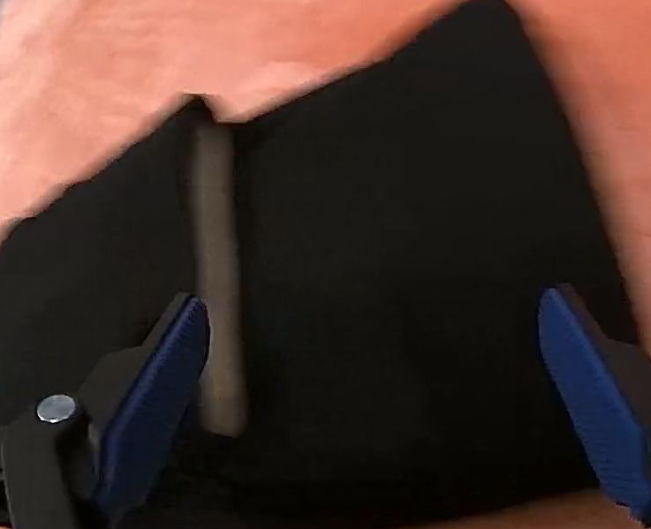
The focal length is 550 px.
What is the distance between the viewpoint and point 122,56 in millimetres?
490

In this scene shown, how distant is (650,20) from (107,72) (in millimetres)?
488

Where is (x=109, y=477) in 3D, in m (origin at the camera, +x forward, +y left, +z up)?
(0.074, 0.032, -0.033)

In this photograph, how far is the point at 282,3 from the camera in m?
0.351

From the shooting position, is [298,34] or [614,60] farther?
[298,34]

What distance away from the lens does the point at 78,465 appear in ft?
0.247

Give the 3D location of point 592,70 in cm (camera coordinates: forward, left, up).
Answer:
(18.0, -10.1, 7.1)

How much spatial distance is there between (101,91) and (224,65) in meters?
0.196

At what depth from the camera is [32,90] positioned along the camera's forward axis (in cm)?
65.4

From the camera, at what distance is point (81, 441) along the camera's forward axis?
80mm

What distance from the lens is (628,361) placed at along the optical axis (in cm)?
8.6

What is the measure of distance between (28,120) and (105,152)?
0.895ft

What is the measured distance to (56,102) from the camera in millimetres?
565

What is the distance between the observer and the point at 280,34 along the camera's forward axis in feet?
1.111

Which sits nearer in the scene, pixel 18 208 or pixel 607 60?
pixel 607 60

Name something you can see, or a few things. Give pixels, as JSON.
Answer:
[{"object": "grey inner strip", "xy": [217, 266]}, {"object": "pants", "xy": [392, 239]}]

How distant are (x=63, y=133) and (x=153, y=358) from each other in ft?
1.659

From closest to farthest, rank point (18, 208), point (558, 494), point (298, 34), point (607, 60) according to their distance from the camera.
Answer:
1. point (558, 494)
2. point (607, 60)
3. point (298, 34)
4. point (18, 208)
